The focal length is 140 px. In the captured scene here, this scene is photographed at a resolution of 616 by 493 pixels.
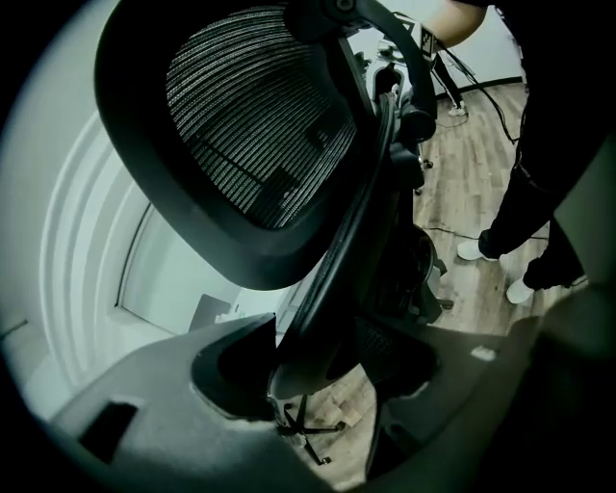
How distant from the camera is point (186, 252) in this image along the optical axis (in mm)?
1018

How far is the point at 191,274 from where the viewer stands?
1.05 metres

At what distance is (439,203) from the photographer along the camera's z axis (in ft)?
3.06

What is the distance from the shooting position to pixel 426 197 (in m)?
1.04
